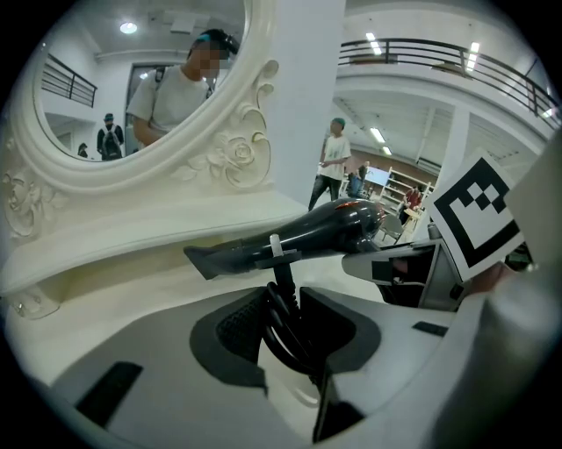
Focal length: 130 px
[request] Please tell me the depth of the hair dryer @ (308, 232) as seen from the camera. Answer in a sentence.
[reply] The depth of the hair dryer @ (308, 232) is 16.2 centimetres.
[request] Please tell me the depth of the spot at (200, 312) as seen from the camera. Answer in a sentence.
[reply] The depth of the spot at (200, 312) is 6.0 centimetres.
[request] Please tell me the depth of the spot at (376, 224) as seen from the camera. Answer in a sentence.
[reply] The depth of the spot at (376, 224) is 16.9 centimetres.
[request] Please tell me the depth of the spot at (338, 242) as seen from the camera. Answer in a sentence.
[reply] The depth of the spot at (338, 242) is 16.5 centimetres.
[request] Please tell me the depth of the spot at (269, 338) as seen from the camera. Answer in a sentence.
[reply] The depth of the spot at (269, 338) is 9.0 centimetres.
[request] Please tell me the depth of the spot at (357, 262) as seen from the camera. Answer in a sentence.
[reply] The depth of the spot at (357, 262) is 14.8 centimetres.
